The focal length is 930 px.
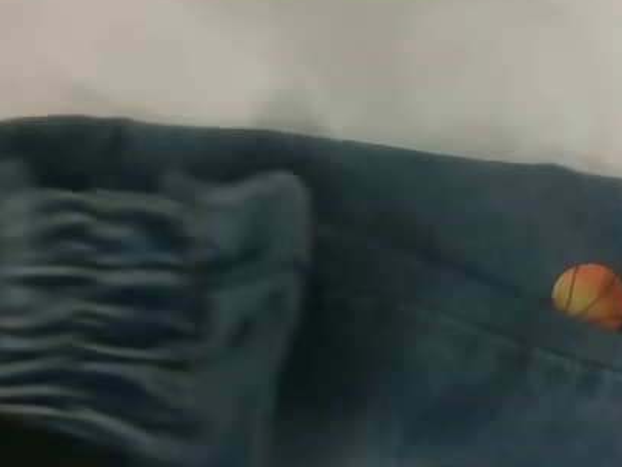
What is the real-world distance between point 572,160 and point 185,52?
17.6 centimetres

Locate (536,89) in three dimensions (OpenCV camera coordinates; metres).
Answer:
(0.086, -0.054, 0.356)

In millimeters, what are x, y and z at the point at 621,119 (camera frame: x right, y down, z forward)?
(113, -42, 343)

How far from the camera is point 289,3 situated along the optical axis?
1.318 feet

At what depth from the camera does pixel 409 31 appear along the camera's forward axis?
1.244 ft

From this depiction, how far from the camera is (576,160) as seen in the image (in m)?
0.346

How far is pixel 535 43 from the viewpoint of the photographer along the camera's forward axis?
14.15 inches

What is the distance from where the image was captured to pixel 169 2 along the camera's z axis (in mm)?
425

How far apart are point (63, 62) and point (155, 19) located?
0.050 metres

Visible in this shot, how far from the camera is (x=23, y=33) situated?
1.485 feet

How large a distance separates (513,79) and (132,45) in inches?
6.86

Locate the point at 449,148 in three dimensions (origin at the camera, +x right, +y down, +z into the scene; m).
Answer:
(0.054, -0.033, 0.363)

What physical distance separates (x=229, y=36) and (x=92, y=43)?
0.071 meters

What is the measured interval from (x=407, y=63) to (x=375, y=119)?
0.083 ft

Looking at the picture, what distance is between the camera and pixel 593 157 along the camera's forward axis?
0.345 meters

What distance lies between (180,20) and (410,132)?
0.402 feet

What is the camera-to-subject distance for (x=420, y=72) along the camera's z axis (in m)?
0.373

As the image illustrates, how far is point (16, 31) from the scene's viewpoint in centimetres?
45.4
